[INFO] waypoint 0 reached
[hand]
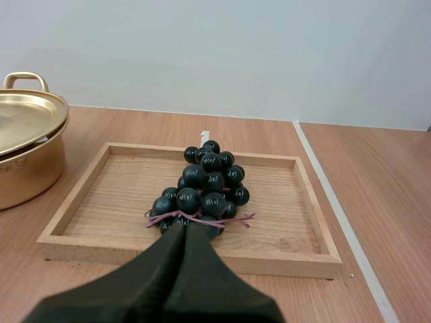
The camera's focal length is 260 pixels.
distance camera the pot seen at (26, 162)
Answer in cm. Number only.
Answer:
25.1
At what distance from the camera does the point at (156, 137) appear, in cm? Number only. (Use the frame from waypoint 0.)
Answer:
41.1
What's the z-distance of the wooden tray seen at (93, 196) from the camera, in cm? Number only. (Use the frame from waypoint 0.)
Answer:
28.6
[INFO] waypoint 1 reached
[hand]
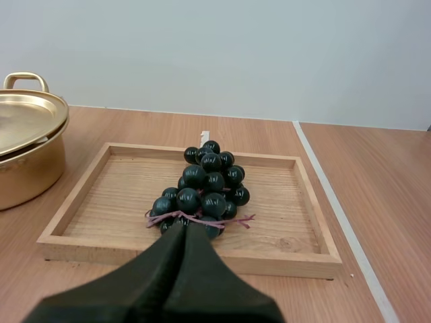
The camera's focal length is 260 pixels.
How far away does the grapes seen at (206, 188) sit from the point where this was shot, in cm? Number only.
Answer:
24.9
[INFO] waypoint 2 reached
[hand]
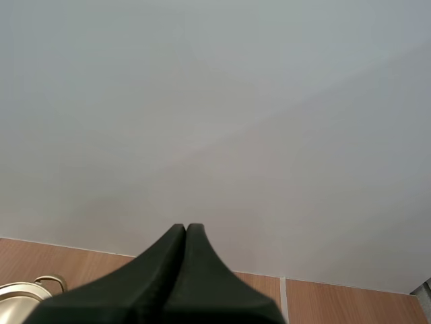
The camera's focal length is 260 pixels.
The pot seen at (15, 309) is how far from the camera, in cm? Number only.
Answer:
40.0
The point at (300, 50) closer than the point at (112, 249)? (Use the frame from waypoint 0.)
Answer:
No
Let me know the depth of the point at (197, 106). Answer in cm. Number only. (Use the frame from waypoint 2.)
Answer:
31.5
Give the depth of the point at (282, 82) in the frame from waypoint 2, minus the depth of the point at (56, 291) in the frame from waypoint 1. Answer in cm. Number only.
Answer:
7.9
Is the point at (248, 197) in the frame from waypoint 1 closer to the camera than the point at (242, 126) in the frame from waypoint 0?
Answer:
Yes
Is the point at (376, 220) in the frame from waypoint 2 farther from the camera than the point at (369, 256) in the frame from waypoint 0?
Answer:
Yes
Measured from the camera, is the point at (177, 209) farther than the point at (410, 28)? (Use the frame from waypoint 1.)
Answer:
No
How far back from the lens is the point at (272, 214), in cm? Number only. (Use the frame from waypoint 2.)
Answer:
41.7
